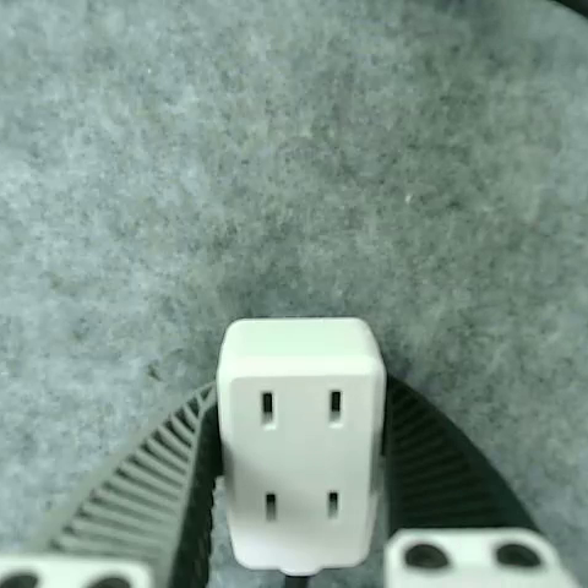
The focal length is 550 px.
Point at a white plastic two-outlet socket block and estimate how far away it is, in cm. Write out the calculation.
Location: (300, 380)
Endpoints: (223, 447), (379, 447)
Size in the image = 379 - 223 = 156 px
True size ~ 2.8 cm
Depth = focal length * true size / size in the image = 550 * 2.8 / 156 = 9.9 cm
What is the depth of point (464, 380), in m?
0.13
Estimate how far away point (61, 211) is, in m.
0.11
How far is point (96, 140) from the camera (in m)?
0.11
